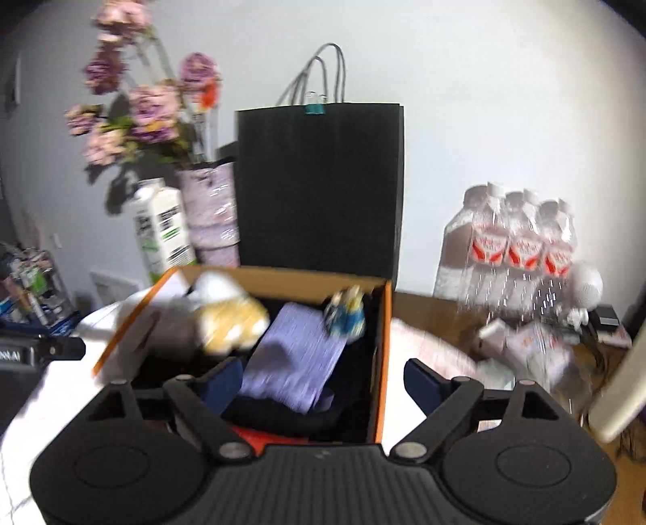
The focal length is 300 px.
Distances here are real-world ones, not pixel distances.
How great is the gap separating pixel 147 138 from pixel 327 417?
1.406ft

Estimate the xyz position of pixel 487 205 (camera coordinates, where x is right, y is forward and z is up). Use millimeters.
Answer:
(254, 408, 134)

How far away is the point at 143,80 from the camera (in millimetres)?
469

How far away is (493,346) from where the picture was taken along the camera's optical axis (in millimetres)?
364

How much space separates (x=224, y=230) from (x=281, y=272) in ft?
0.55

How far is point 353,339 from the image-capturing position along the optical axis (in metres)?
0.35

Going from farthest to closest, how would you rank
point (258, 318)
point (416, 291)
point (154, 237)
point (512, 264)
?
point (416, 291) → point (154, 237) → point (512, 264) → point (258, 318)

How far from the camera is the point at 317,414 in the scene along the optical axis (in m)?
0.27

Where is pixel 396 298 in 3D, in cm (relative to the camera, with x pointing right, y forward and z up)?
(12.6, 52.4, -1.4)

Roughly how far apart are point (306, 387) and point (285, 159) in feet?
0.98

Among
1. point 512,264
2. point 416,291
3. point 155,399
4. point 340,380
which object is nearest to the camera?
point 155,399

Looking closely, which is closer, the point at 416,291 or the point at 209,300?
the point at 209,300

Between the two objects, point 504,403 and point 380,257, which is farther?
point 380,257

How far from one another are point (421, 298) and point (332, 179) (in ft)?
0.88

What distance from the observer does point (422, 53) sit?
31.9 centimetres

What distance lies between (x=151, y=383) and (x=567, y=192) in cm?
65.0

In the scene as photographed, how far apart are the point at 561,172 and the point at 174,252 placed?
677 millimetres

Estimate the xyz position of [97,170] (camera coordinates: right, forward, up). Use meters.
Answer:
(-0.706, 0.680, 0.375)

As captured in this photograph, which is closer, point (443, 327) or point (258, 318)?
point (258, 318)

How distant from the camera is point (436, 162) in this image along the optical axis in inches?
16.10

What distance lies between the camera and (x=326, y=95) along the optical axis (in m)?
0.40

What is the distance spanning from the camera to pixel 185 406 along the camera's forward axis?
71 millimetres

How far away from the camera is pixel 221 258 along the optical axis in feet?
1.72
